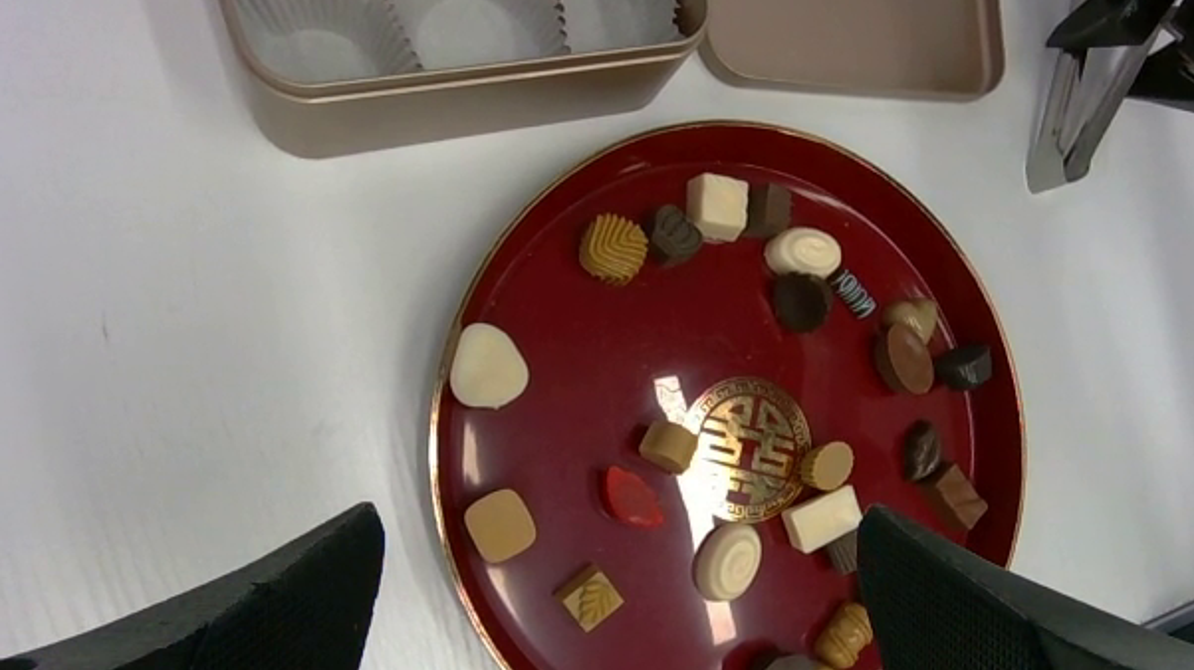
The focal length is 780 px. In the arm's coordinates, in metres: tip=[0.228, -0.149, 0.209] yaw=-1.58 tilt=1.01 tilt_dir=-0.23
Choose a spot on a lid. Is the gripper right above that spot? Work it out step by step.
Lid: pixel (861, 22)
Where the gripper would land: (478, 515)
Error right in the picture ≈ 0.197 m
Error up in the picture ≈ 0.258 m
Picture right, in the arm's axes = (cos(yaw), sin(yaw)) = (cos(-1.58), sin(-1.58)) = (-0.009, -1.000)
Picture up, in the arm's axes = (-sin(yaw), cos(yaw)) = (1.000, -0.009)
Move = error right × picture right + error up × picture up = 0.197 × (-0.009, -1.000) + 0.258 × (1.000, -0.009) = (0.256, -0.199) m
Goal = tip + move = (0.228, -0.149) + (0.256, -0.199) = (0.484, -0.348) m
Distance to move = √(0.256² + (-0.199)²) = 0.324 m
Lined up (within 0.02 m)? 0.324 ≥ 0.02, so no
